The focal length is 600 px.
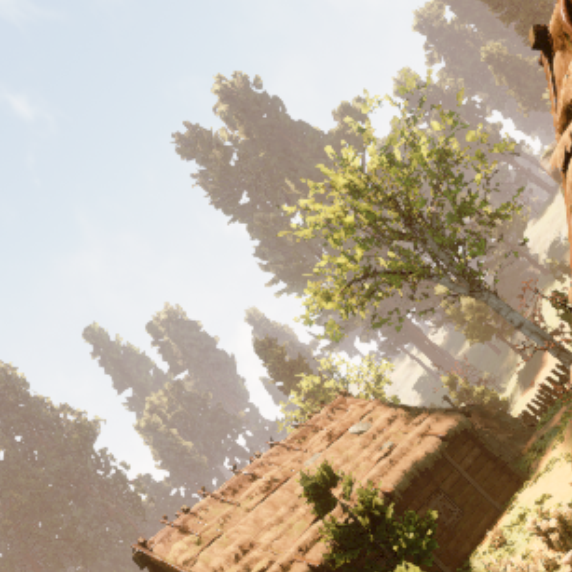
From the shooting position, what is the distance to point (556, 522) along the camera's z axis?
16.1m

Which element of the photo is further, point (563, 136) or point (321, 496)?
point (321, 496)

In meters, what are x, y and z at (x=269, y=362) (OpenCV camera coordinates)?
(-1.94, 8.58, 63.55)

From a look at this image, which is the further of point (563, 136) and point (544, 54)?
point (544, 54)

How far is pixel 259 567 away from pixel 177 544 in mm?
3645

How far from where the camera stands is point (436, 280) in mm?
28708

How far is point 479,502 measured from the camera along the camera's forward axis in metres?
21.9

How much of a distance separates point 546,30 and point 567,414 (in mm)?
16640

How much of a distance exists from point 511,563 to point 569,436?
645cm

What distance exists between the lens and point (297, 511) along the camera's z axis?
2022cm

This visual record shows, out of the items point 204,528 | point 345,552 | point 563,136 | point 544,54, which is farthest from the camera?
point 204,528

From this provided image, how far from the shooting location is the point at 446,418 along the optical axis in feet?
79.8

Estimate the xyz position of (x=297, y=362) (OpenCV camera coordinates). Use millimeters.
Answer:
(1051, 8449, 62694)

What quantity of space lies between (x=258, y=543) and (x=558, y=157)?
15203 mm

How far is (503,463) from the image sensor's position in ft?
76.7

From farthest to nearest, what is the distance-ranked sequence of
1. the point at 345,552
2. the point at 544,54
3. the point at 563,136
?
the point at 345,552 → the point at 544,54 → the point at 563,136

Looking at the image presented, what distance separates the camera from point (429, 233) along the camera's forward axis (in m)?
27.3

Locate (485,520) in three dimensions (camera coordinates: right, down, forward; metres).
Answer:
(7.27, 8.72, 21.41)

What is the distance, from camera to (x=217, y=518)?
2053 cm

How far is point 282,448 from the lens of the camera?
2458 centimetres

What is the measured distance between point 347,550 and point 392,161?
55.0ft

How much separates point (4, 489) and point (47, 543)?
8.61 m
